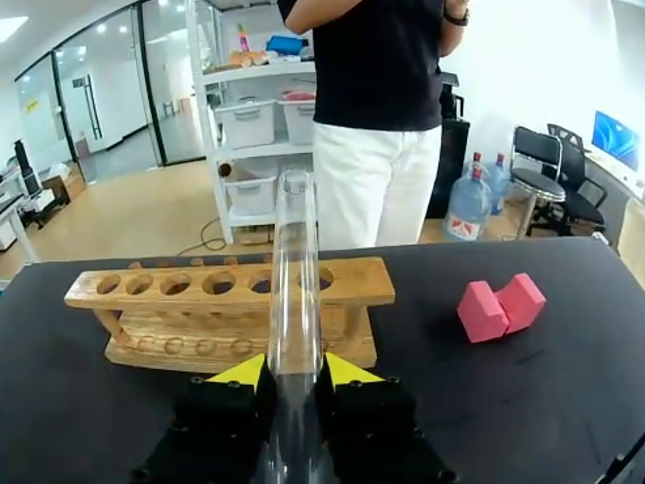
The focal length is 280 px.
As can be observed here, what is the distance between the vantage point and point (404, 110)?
0.567 metres

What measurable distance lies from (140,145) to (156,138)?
35.12 inches

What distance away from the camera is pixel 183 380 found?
18.5 cm

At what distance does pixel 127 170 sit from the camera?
9.865 ft

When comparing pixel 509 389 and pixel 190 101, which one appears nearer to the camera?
pixel 509 389

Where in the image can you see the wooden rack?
(229,311)

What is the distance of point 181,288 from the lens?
166mm

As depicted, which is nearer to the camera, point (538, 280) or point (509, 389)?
point (509, 389)

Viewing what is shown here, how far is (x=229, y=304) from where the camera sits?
150 mm

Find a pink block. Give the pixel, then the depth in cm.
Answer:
(496, 311), 19.5 cm

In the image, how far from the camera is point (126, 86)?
2542 mm

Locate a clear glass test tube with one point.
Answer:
(295, 254)

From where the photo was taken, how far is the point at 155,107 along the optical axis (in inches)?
101.58

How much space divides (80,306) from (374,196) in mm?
648

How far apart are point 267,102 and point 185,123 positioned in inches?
90.56

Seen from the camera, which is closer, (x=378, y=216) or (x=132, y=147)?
(x=378, y=216)

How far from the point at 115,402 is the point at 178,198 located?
7.862ft

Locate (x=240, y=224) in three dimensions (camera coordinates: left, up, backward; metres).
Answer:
(0.483, 0.107, -1.579)

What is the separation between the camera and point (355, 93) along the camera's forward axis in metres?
0.553

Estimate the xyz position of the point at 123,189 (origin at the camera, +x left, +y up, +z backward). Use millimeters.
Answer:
(2259, 646, -2537)
